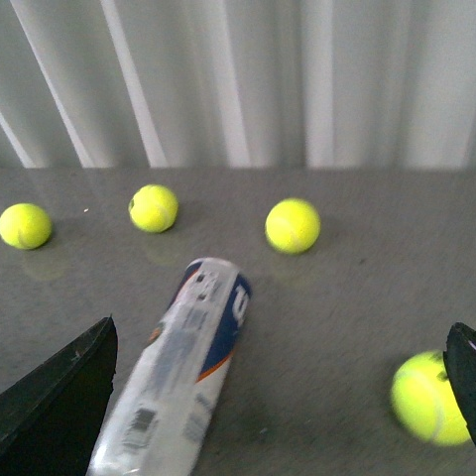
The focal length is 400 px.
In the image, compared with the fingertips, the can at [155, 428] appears lower.
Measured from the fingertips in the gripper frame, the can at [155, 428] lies 6.8 centimetres left, 17.7 centimetres down and 9.4 centimetres forward.
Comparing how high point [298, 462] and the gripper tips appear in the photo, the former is lower.
